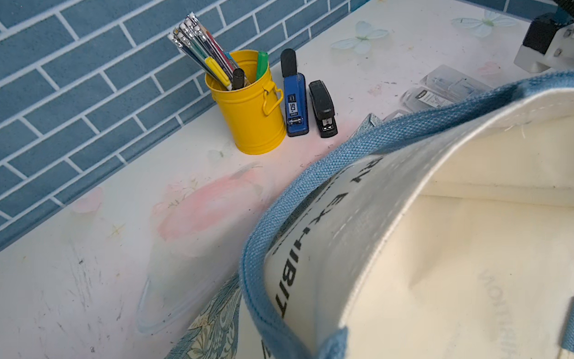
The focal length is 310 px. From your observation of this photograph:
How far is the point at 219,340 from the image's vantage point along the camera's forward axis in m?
0.330

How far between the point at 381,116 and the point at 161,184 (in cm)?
37.8

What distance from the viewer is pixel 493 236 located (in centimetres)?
21.1

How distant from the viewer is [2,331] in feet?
1.421

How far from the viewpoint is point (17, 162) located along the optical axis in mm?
512

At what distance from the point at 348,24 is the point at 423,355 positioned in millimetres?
665

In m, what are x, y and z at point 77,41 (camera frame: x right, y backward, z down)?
(-0.295, -0.485, -0.181)

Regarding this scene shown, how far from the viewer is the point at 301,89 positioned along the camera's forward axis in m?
0.549

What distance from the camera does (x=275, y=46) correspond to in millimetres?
668

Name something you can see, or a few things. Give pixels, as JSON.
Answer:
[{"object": "light blue strap handle", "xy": [254, 270]}]

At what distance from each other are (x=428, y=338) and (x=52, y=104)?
1.891 ft

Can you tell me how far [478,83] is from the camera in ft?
1.666

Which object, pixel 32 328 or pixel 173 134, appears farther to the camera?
pixel 173 134

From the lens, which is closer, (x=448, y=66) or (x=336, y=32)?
(x=448, y=66)

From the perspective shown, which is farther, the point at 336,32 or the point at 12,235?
the point at 336,32

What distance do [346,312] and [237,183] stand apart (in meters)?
0.426

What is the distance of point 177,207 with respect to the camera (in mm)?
490

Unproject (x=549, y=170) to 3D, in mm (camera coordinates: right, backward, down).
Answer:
(158, -170, -5)
